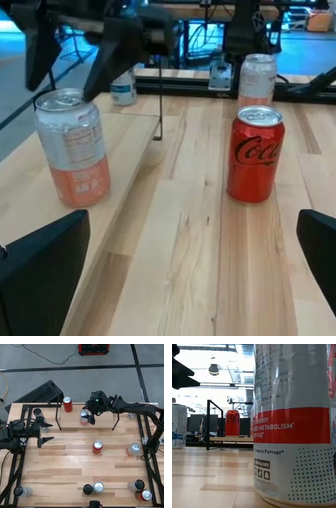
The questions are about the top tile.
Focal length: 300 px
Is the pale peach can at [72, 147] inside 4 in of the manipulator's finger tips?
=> no
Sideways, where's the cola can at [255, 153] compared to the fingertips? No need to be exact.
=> It's 10 cm right.
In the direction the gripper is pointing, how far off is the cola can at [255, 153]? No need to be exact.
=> Around 25 cm to go.
